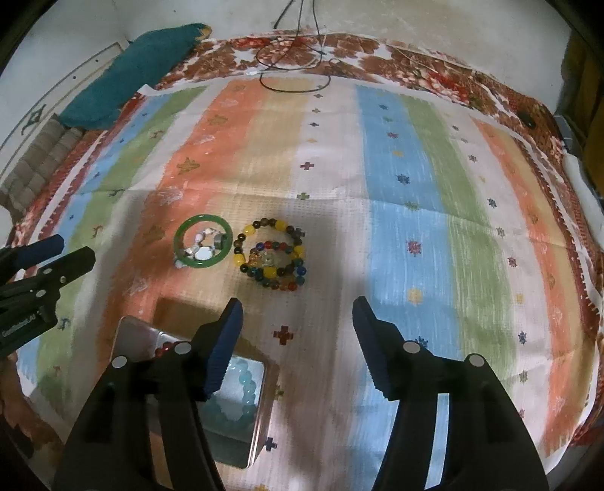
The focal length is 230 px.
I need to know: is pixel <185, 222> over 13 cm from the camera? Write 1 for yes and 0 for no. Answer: 1
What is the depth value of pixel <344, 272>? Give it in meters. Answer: 0.245 m.
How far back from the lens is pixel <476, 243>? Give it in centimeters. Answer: 26.2 cm.
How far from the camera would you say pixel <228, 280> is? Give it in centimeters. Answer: 24.3 cm.
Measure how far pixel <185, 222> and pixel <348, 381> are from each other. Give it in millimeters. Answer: 266 mm.
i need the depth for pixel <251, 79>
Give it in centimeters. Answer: 47.4 cm.
